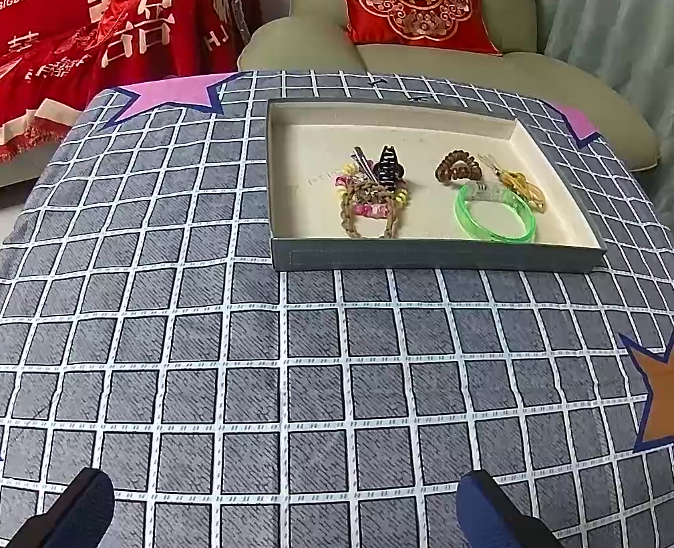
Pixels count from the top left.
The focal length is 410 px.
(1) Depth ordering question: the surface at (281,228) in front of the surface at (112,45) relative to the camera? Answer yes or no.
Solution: yes
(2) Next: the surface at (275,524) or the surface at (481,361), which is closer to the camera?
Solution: the surface at (275,524)
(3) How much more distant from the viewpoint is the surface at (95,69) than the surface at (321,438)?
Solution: ~0.540 meters
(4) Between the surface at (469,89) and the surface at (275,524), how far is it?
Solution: ~0.590 meters
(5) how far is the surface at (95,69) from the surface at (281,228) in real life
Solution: ~0.815 meters
